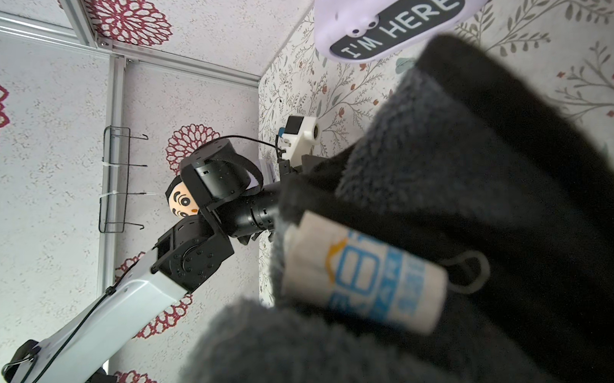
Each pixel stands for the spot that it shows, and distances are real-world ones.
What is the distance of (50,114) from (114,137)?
0.440 ft

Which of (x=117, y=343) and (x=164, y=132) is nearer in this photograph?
(x=117, y=343)

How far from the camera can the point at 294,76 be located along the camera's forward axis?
22.44 inches

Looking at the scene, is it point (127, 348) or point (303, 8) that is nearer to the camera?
point (303, 8)

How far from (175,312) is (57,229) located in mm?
335

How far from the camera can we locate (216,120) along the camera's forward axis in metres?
0.815

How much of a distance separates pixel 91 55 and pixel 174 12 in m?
0.272

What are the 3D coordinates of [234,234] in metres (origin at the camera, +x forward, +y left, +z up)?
(0.353, 0.096, -0.053)

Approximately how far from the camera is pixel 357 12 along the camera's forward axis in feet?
0.742

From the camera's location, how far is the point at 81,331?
32.5 cm

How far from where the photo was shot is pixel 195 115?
0.788m

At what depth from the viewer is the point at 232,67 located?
80.3cm

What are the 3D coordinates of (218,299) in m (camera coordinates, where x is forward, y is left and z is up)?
(0.797, 0.261, -0.301)

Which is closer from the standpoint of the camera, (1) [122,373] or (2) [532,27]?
(2) [532,27]

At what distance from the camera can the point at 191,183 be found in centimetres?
32.3

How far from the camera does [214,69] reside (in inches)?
31.01

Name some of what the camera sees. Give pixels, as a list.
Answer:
- cloth (475,196)

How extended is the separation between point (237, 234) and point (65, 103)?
628 mm
